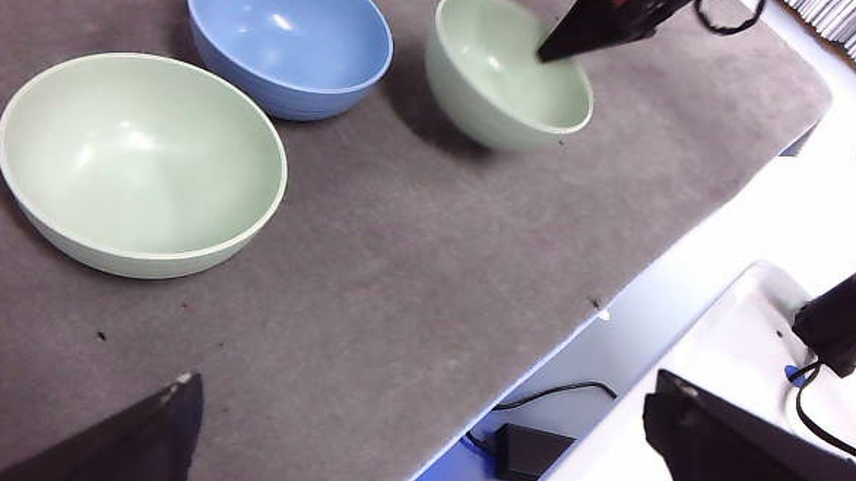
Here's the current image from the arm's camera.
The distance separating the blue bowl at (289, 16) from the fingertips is 0.44m.
